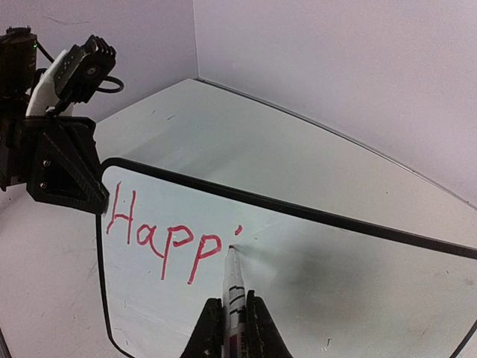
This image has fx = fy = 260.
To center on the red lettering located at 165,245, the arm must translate left.
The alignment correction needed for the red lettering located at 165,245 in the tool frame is 4.7 centimeters left and 2.4 centimeters down.
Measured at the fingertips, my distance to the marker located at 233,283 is 1.4 centimeters.
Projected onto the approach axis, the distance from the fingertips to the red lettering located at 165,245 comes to 6.6 centimeters.
